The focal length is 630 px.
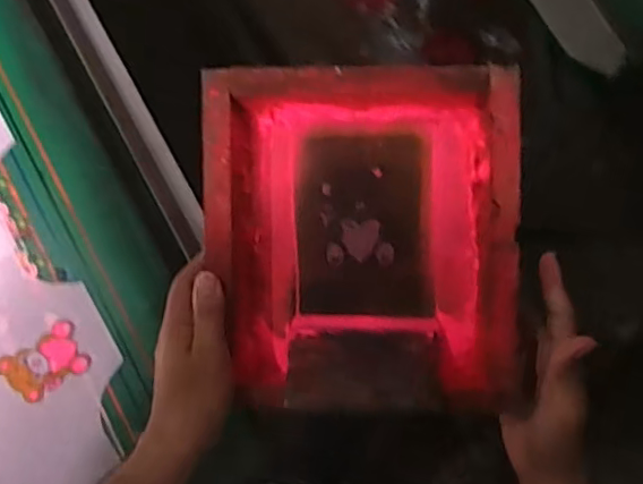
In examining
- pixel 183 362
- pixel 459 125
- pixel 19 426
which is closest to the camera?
pixel 183 362

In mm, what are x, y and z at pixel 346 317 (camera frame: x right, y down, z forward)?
(21, 63, 520)

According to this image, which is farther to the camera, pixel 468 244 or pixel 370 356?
pixel 468 244

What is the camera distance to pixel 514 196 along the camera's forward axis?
472 mm

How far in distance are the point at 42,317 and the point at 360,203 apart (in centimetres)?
38.0

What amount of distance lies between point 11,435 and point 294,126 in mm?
433

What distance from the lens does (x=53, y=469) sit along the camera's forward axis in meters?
0.632

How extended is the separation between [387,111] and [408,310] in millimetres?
164

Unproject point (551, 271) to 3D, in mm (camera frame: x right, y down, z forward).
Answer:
(180, 23, 492)

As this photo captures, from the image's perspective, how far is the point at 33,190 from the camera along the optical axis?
709mm

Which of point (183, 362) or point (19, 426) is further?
point (19, 426)

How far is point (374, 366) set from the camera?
46.4cm

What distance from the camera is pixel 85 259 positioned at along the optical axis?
0.694 meters

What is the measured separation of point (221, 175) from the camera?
0.483 metres

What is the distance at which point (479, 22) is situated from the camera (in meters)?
1.788

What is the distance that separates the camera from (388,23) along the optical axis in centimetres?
180.1

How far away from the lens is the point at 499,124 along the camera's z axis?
473 mm

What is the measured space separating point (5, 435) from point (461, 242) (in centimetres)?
49.7

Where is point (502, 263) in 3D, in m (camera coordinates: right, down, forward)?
(0.137, 0.017, 0.477)

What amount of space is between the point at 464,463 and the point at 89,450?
498 mm

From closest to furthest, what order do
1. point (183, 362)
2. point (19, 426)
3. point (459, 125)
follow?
point (183, 362) → point (459, 125) → point (19, 426)

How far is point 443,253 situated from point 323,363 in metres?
0.138

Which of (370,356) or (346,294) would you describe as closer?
(370,356)
